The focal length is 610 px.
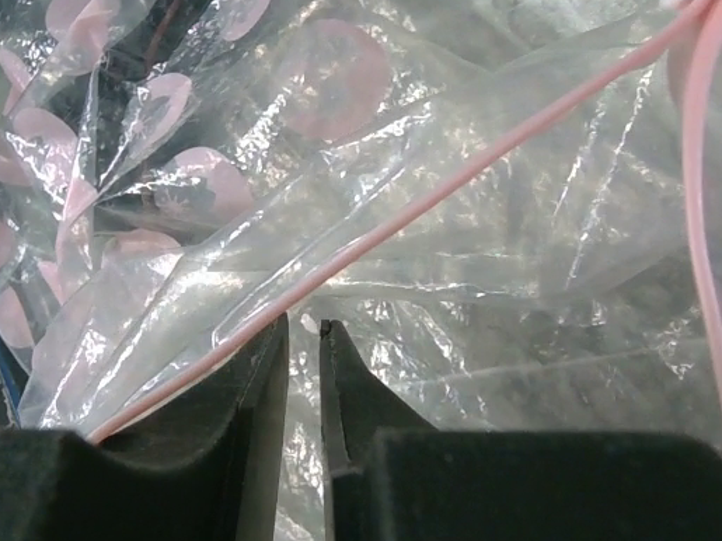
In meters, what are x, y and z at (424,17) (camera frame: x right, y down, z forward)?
(0.019, -0.076, 0.180)

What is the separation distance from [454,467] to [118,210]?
6.45 inches

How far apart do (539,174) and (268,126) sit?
7.7 cm

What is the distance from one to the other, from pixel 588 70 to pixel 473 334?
0.257ft

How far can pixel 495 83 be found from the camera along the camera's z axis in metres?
0.171

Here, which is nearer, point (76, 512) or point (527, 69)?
point (76, 512)

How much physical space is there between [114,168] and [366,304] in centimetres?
8.8

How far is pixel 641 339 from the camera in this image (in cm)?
15.8

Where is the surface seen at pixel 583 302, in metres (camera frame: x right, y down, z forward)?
(0.058, 0.008, 0.164)

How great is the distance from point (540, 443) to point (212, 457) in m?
0.039

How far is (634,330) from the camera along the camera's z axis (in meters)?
0.159

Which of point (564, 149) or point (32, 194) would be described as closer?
point (564, 149)

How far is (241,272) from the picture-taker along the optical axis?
16.9cm

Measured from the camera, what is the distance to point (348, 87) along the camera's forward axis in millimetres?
176

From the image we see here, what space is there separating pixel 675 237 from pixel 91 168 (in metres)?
0.161

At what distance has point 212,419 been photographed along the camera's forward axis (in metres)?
0.083

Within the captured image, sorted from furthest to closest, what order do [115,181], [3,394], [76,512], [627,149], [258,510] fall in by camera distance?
[3,394], [115,181], [627,149], [258,510], [76,512]

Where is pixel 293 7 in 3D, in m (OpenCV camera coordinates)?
(-0.021, -0.081, 0.184)

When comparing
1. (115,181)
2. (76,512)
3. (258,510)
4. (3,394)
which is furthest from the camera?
(3,394)

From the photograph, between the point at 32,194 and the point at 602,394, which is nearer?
the point at 602,394

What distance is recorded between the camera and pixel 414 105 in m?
0.178

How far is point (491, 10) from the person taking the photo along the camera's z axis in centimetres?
17.0

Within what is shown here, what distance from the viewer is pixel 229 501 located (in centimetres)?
6.4
